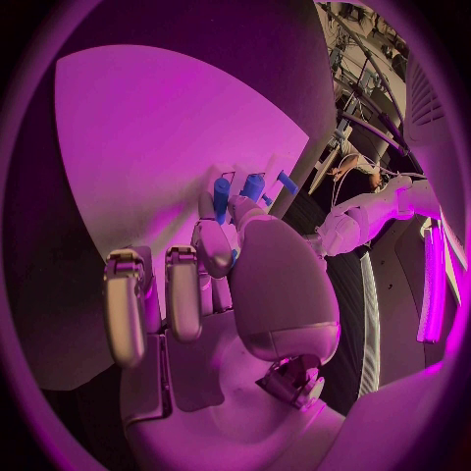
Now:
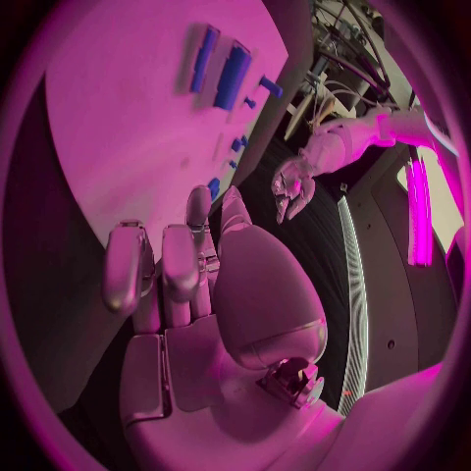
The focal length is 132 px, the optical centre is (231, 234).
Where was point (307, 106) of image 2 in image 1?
[333, 160]
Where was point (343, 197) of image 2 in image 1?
[367, 253]
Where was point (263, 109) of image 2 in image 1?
[283, 189]
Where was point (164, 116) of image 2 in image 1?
[187, 235]
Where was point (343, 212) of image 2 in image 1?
[366, 269]
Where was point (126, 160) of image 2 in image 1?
[157, 265]
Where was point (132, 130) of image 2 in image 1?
[162, 250]
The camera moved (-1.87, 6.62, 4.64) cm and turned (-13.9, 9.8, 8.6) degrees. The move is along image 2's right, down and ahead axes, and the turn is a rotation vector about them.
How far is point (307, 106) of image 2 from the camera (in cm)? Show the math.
Same point in image 1: (333, 160)
Lens distortion: too large to triangulate
Estimated depth ≈ 108.2 cm
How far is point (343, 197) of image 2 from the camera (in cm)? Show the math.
Same point in image 1: (367, 253)
Lens distortion: too large to triangulate
Estimated depth ≈ 235.1 cm
